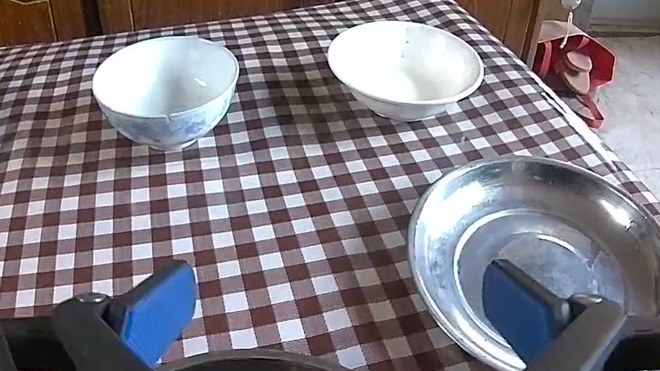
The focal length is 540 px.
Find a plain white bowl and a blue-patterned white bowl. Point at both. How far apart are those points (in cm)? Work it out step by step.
Plain white bowl: pixel (405, 67), depth ≈ 56.2 cm
Blue-patterned white bowl: pixel (164, 88), depth ≈ 48.6 cm
Offset across the image ≈ 23.7 cm
Depth offset = 56.2 − 48.6 = 7.6 cm
Total distance = √(offset across the image² + depth offset²) = √(23.7² + 7.6²) = 24.9 cm
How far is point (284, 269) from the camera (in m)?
0.361
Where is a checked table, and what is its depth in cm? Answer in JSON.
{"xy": [70, 202], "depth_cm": 39.4}
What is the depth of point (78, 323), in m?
0.083
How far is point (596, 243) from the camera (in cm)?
38.5
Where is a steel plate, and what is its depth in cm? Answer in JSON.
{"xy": [548, 253], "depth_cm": 37.9}
